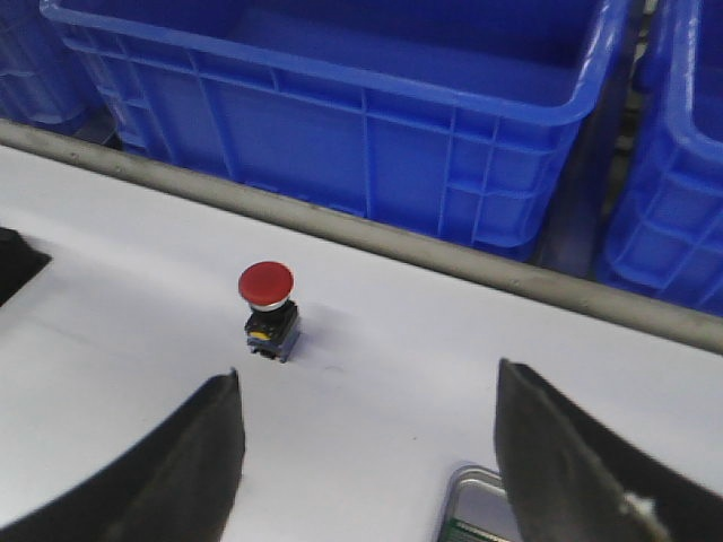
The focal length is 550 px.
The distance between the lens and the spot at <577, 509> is 0.078 metres.
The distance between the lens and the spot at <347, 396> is 0.406 metres.
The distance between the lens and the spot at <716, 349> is 0.430 metres.
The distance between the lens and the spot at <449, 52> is 0.623 metres.
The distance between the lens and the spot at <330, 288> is 0.474 metres.
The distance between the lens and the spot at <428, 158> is 0.405 metres.
